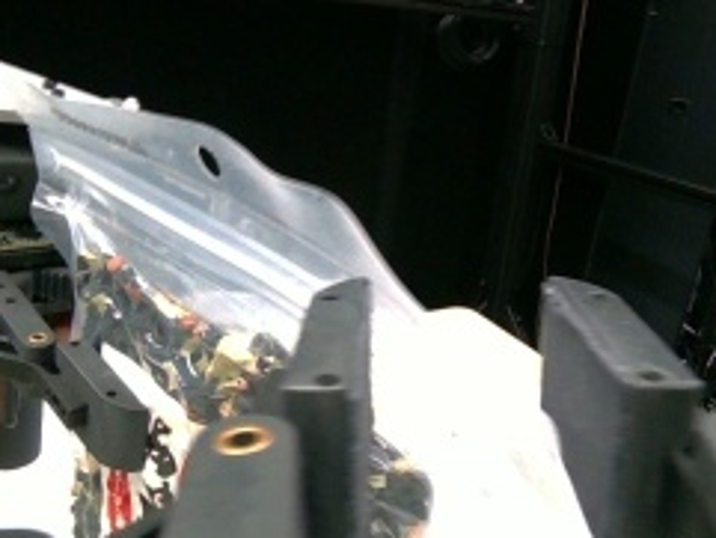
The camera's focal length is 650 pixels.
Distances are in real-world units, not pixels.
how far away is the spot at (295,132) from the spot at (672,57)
0.92 meters
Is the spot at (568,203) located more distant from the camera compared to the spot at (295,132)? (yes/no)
yes
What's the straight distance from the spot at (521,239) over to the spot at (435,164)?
0.30 meters
